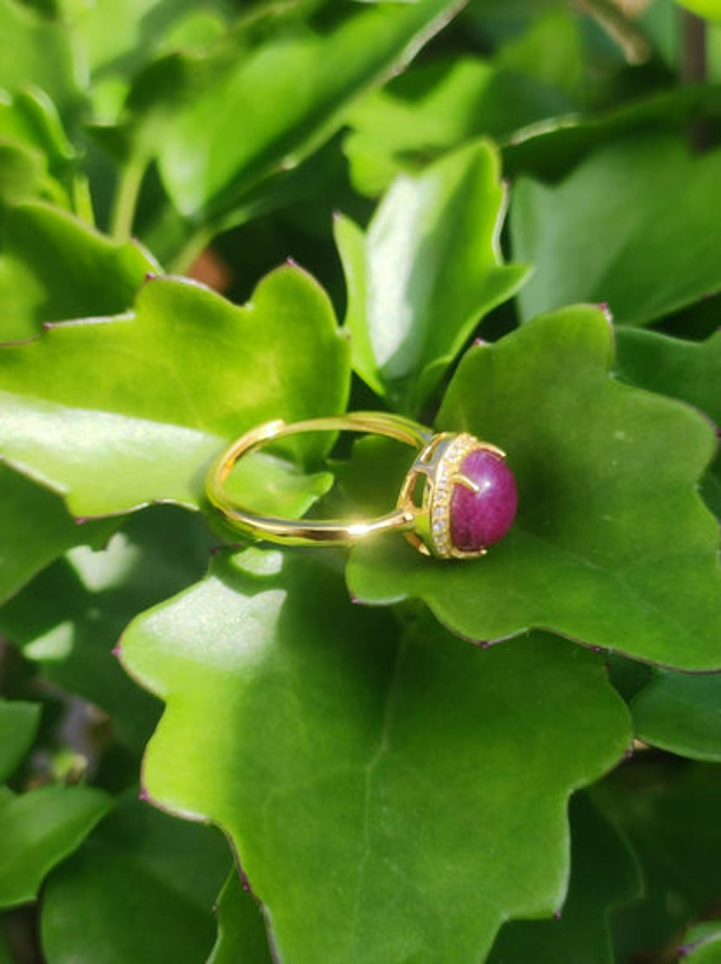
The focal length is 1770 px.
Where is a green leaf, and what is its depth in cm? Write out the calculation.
Location: (427, 274)
Endpoints: (382, 392), (482, 143)
Apparent size = sqrt((482 - 382)^2 + (392 - 143)^2) = 268 px
Actual size: about 2.5 cm
Depth = focal length * actual size / apparent size = 1770 * 2.5 / 268 = 16.5 cm
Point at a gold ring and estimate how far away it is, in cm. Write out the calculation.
Location: (425, 503)
Endpoints: (207, 482), (515, 496)
Apparent size = sqrt((515 - 207)^2 + (496 - 482)^2) = 308 px
Actual size: about 2.6 cm
Depth = focal length * actual size / apparent size = 1770 * 2.6 / 308 = 14.9 cm
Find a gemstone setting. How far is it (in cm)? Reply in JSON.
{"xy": [470, 498], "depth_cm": 14.4}
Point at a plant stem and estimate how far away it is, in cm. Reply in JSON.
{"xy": [127, 198], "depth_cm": 18.2}
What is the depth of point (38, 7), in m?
0.183
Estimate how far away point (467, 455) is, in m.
0.148
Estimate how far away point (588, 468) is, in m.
0.143
